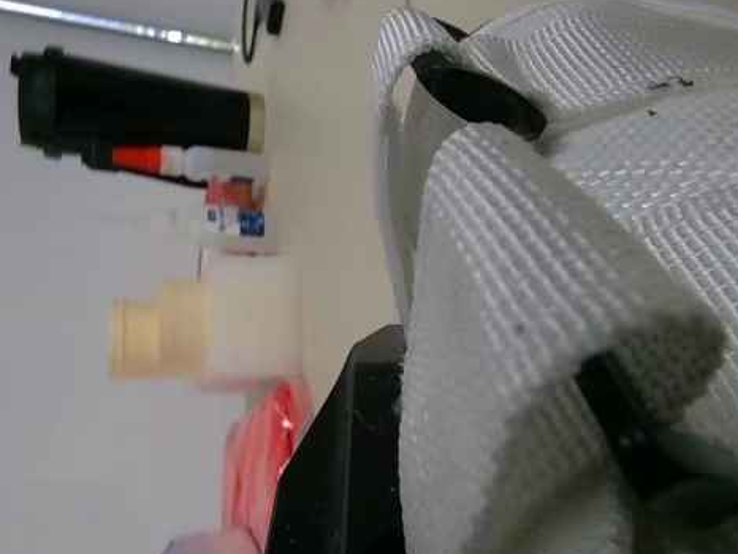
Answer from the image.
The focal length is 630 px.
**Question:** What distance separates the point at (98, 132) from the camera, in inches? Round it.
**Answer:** 18 in

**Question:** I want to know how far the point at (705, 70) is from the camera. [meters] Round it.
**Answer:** 0.08 m

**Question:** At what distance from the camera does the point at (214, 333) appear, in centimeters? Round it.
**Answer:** 35 cm

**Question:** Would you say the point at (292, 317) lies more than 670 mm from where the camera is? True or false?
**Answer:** False

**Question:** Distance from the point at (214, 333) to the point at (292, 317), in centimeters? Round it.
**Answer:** 4 cm

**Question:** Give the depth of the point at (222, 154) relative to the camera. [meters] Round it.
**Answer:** 0.47 m

